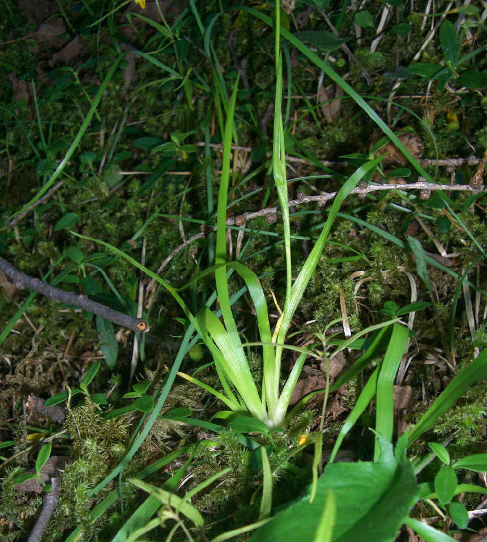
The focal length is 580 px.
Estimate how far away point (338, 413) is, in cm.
35.6
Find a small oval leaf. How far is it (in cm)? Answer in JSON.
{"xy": [445, 484], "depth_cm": 28.6}
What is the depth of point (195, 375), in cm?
39.1
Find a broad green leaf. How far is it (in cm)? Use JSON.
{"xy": [388, 384], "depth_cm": 31.5}
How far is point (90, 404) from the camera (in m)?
0.38
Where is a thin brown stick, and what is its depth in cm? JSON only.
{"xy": [319, 201], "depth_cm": 38.6}
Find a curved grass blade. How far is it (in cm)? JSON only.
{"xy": [345, 88], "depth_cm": 36.0}
